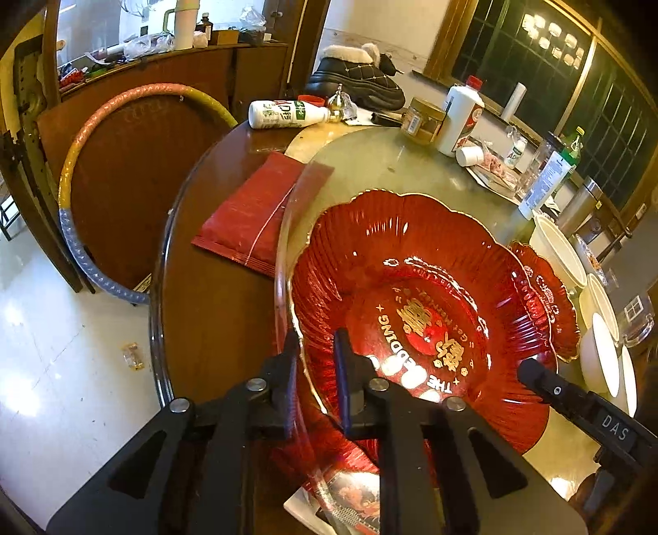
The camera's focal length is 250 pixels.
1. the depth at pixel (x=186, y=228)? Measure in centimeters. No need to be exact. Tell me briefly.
I'd say 22 centimeters.
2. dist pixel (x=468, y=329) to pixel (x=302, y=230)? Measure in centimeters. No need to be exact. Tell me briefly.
About 17 centimeters.
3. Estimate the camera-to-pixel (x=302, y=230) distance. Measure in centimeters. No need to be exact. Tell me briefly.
Maybe 23 centimeters.
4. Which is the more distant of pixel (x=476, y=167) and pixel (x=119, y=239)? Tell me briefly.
Pixel (x=119, y=239) is the more distant one.
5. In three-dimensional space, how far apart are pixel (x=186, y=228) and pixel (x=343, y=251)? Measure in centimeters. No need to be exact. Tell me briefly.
I'd say 16 centimeters.
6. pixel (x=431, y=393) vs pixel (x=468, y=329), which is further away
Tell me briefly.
Pixel (x=468, y=329) is further away.
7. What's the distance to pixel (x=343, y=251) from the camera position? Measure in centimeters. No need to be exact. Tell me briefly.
About 17 centimeters.
